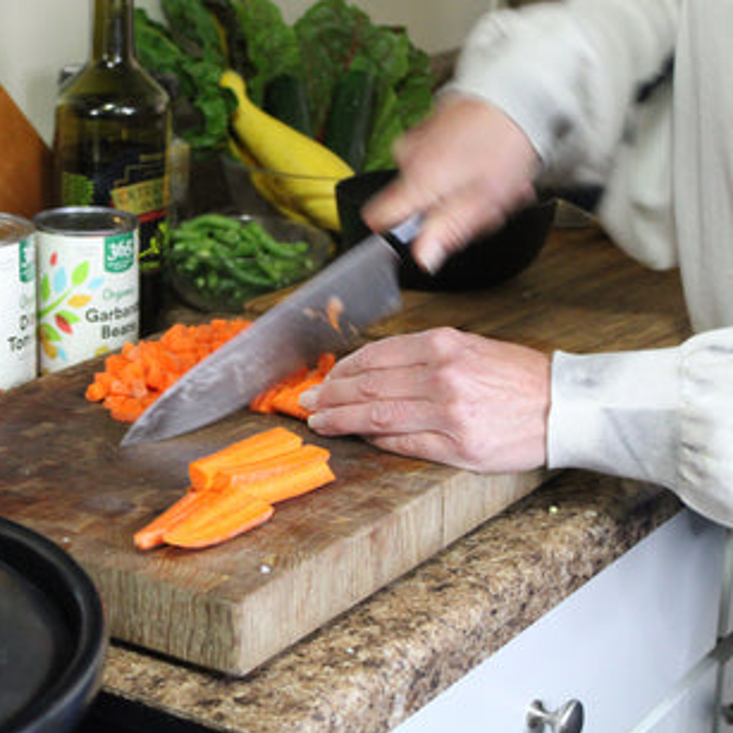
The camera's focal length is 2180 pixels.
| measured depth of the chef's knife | 1.29 m |
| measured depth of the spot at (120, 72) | 1.46 m |
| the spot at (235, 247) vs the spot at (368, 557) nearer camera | the spot at (368, 557) |
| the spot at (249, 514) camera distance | 1.13 m |
